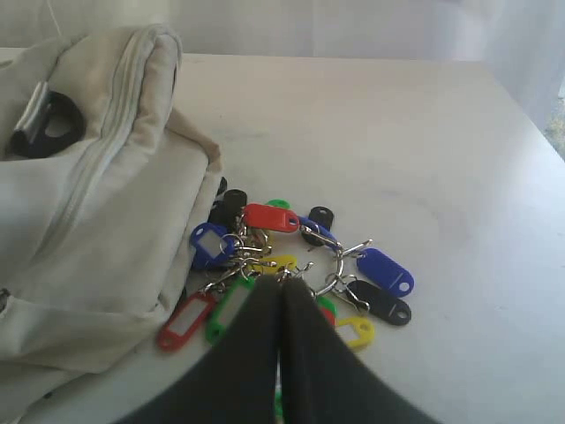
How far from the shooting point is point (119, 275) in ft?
0.849

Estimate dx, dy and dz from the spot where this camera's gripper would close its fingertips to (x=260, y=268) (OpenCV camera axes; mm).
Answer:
(-15, 24, 202)

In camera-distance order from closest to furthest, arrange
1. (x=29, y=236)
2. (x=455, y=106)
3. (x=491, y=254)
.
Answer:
(x=29, y=236), (x=491, y=254), (x=455, y=106)

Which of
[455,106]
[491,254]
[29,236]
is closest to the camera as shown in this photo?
[29,236]

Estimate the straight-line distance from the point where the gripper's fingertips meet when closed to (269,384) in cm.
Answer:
5.0

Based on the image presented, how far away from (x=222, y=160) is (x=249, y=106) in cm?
12.9

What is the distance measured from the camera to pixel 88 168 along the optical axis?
21.7cm

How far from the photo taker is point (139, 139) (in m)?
0.247

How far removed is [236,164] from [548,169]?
0.312 metres

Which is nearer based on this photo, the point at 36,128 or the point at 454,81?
the point at 36,128

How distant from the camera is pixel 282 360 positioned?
9.7 cm

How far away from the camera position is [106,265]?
0.254 meters

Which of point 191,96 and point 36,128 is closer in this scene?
point 36,128

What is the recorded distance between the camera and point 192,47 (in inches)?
29.20

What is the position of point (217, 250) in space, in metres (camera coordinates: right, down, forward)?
(-0.047, 0.043, 0.322)

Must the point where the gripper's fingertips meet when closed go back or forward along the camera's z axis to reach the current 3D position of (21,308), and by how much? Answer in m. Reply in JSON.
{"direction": "forward", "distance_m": 0.081}

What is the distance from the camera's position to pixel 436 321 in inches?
11.67

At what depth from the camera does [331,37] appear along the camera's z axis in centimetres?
71.0

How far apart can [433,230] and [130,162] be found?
0.826ft

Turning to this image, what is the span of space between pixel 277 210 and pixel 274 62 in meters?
0.388

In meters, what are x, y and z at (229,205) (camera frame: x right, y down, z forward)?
(-0.046, 0.011, 0.384)

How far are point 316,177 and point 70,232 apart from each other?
10.35 inches

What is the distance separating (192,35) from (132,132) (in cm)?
53.7

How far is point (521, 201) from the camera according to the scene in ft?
1.300

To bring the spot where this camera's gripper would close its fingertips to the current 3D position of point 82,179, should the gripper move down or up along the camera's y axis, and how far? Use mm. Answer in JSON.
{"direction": "up", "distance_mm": 38}

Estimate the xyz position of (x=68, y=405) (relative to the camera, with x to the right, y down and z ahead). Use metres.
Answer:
(-0.124, 0.124, 0.255)
